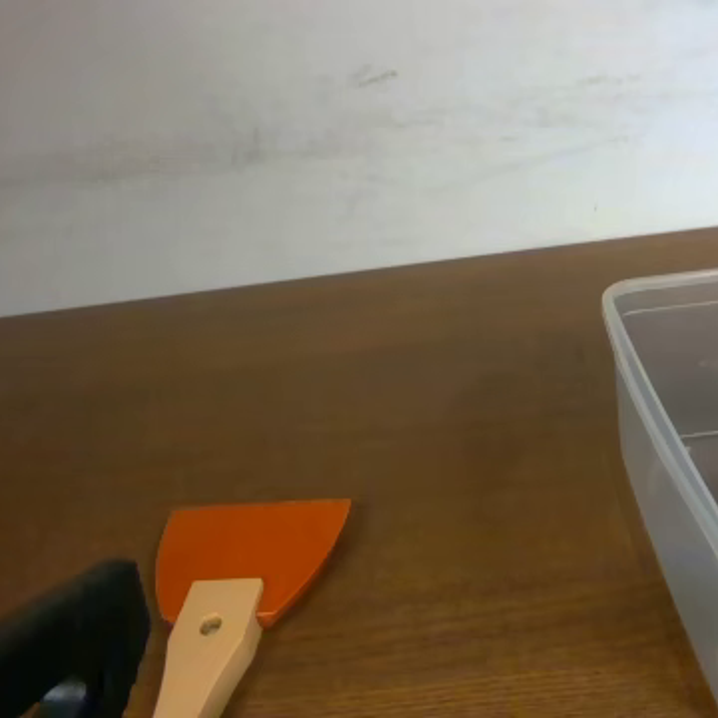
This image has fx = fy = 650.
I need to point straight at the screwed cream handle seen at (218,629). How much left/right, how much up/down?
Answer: left: 4 inches, down: 6 inches
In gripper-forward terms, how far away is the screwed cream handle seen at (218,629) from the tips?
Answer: 5 inches
